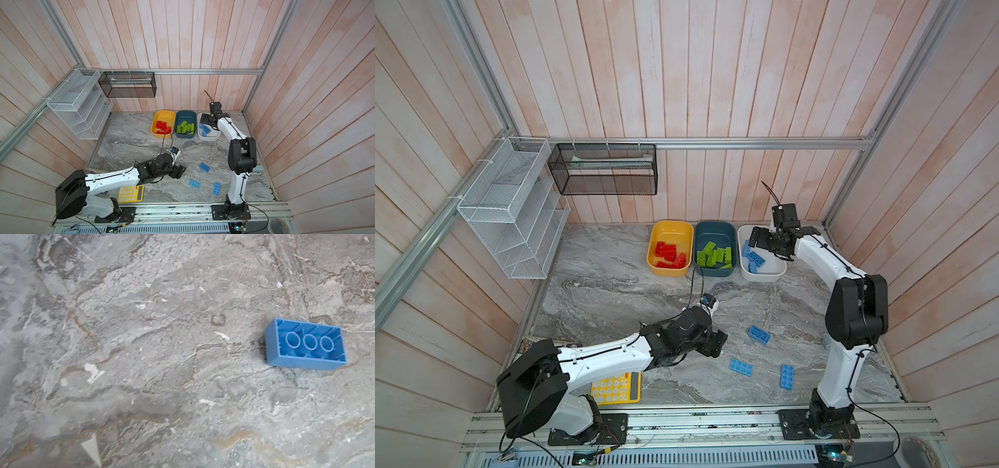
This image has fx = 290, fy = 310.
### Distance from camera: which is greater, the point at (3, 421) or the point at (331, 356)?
The point at (331, 356) is the more distant one.

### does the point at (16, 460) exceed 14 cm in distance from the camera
Yes.

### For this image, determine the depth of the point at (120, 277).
It's roughly 23.8 cm from the lens.

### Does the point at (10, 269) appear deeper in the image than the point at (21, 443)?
Yes.

